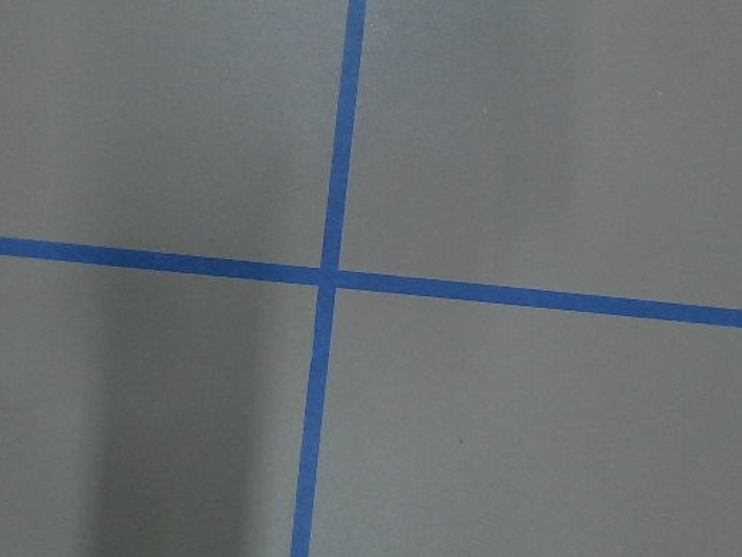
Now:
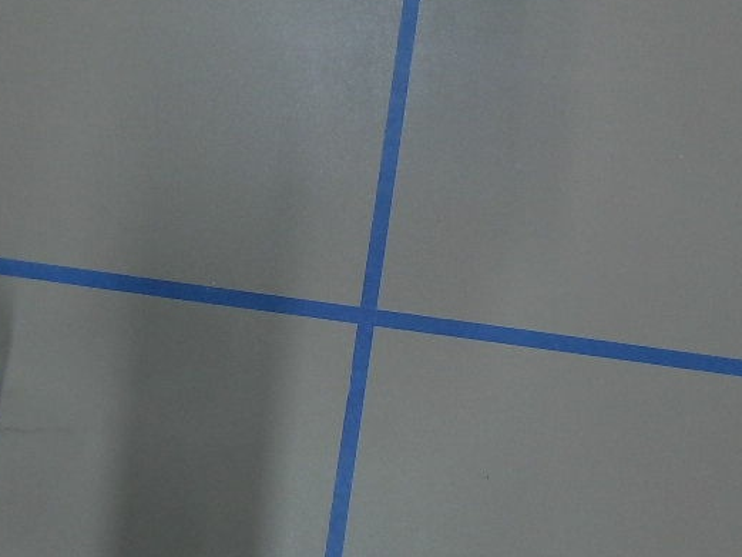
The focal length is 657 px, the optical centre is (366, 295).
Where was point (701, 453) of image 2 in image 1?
[687, 409]
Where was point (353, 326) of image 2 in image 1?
[314, 289]
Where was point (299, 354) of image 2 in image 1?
[258, 320]
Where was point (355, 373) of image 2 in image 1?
[317, 339]
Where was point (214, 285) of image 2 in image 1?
[163, 251]
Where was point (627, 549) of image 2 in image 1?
[611, 512]
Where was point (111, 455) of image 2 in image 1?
[63, 434]
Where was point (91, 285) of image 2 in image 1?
[33, 256]
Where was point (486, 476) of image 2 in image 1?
[460, 441]
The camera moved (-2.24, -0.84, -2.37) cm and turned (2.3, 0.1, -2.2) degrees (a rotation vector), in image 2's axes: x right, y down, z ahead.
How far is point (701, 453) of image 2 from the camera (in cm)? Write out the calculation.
In image 1: (687, 409)
Lens distortion: small
With the camera's turn undone = (687, 409) rotated by (-2.3, -0.1, 2.2) degrees = (683, 449)
Shift in x = 683 - 701 = -18 px
Pixels from centre = 683 - 366 = 317 px
Depth = (focal length × move right - pixels from centre × move ahead) / shift = (657 × (-2.24) - 317 × (-2.37)) / (-18) = (-1471.68 - (-751.29)) / (-18) = -720.39 / (-18) = 40.0 cm
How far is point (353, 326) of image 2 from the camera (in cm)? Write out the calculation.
In image 1: (314, 289)
Lens distortion: small
With the camera's turn undone = (314, 289) rotated by (-2.3, -0.1, 2.2) degrees = (313, 313)
Shift in x = 313 - 353 = -40 px
Pixels from centre = 313 - 366 = -53 px
Depth = (focal length × move right - pixels from centre × move ahead) / shift = (657 × (-2.24) - (-53) × (-2.37)) / (-40) = (-1471.68 - 125.61) / (-40) = -1597.29 / (-40) = 39.9 cm
